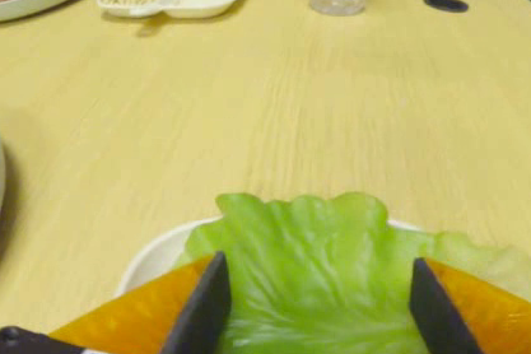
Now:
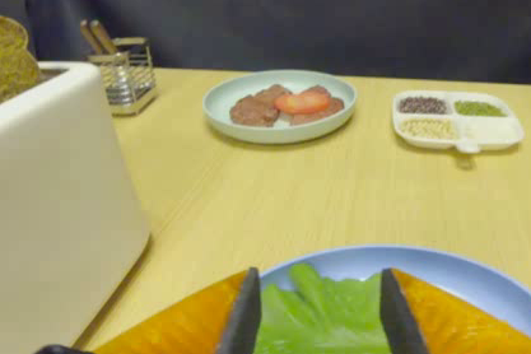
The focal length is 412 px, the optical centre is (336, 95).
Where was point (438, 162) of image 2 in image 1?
[124, 30]
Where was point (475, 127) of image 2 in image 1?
out of view
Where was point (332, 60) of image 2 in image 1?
out of view
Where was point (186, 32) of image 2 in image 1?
out of view
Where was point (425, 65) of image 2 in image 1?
out of view
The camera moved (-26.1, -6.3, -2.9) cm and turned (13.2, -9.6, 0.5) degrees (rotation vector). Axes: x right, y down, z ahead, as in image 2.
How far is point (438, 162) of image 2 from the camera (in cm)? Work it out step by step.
Same point in image 1: (124, 30)
Lens distortion: too large to triangulate
Depth by eye: about 43.4 cm
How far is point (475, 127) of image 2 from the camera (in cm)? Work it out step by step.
Same point in image 1: out of view, so can't triangulate
Depth by eye: about 48.7 cm
